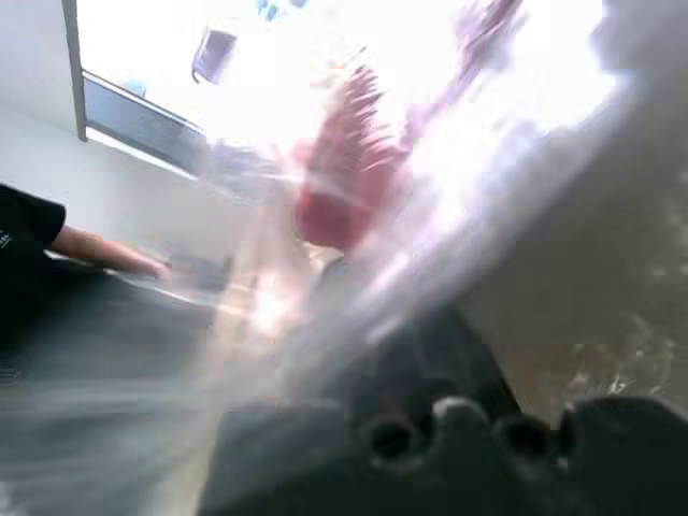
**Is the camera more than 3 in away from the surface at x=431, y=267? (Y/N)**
Y

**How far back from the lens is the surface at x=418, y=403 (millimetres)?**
Its depth is about 93 mm.

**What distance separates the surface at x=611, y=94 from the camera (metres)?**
I'd estimate 0.116 m.

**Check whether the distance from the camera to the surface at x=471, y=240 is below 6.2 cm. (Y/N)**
N

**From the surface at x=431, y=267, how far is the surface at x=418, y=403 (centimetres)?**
Somewhere around 5.3 cm.

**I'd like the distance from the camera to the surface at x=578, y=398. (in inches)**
The depth is 4.1 in.

